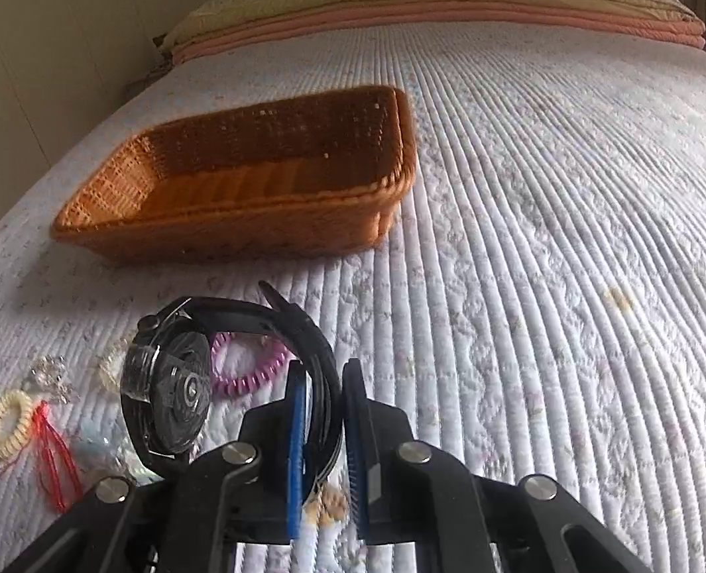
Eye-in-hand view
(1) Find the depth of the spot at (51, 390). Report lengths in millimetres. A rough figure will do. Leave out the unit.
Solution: 228
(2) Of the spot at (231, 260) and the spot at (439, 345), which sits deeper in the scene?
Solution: spot at (231, 260)
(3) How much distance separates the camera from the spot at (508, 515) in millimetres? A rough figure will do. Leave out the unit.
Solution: 66
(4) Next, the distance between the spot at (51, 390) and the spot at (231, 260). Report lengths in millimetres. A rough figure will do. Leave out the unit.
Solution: 171
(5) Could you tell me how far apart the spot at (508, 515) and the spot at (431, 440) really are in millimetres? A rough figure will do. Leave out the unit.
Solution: 121
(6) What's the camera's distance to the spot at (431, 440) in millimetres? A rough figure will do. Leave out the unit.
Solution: 183
